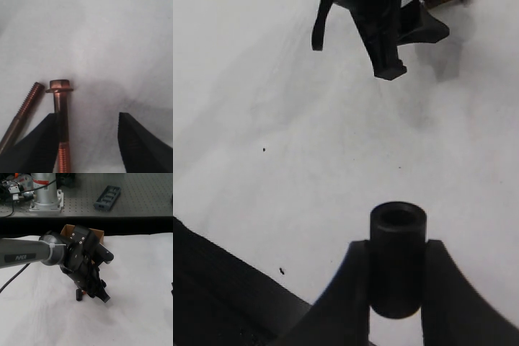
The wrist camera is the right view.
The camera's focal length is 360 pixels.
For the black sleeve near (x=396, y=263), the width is 1.6 centimeters.
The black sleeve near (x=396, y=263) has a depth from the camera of 10.2 centimeters.
